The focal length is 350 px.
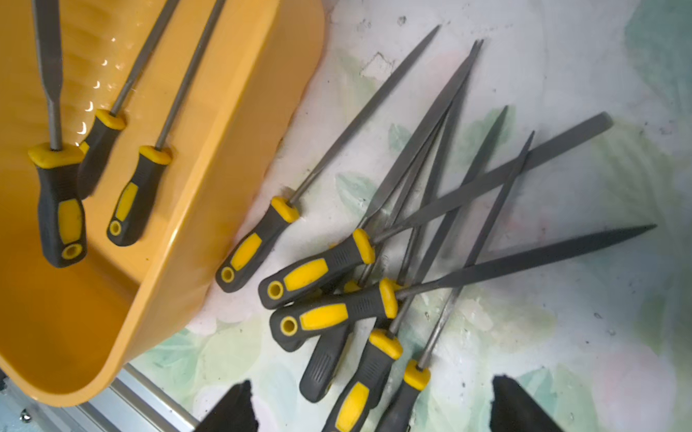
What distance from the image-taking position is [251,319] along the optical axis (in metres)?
0.214

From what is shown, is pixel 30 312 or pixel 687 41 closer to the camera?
pixel 687 41

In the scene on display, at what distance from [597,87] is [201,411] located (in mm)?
275

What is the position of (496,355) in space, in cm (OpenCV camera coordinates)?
(7.3, 6.3, 17.1)

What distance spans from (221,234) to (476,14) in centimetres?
16.5

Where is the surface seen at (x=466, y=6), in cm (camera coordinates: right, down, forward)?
(6.0, -9.6, 16.3)

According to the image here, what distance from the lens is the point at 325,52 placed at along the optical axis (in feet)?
0.615

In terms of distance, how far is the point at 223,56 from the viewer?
0.205m

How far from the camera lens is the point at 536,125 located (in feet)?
0.516

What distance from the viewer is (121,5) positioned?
217mm

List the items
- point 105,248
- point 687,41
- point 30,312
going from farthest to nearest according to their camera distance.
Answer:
point 105,248 → point 30,312 → point 687,41

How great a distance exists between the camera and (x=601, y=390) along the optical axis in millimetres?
157

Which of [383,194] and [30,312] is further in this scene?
[30,312]

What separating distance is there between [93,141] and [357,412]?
21.5cm

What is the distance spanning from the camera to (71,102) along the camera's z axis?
0.749 feet

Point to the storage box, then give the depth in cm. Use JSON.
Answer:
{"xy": [239, 117], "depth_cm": 13.8}

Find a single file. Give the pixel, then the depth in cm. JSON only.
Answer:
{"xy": [367, 113], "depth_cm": 18.0}

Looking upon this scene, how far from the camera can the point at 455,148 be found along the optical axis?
0.557 feet

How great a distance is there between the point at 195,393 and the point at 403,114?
20.4cm
